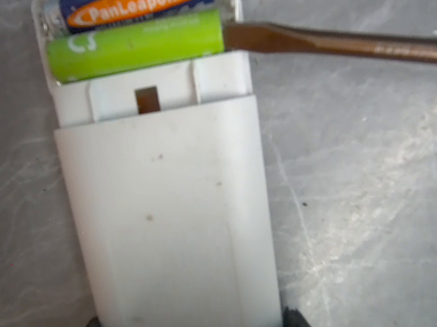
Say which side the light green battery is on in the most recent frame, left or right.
left
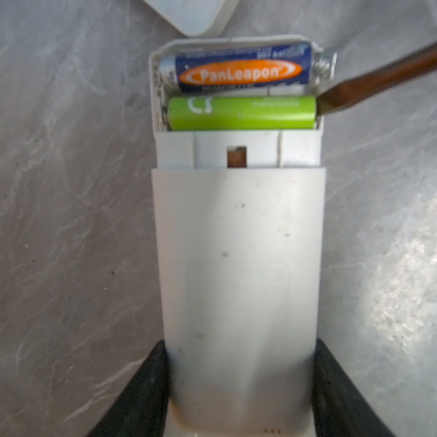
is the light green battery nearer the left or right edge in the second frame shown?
right
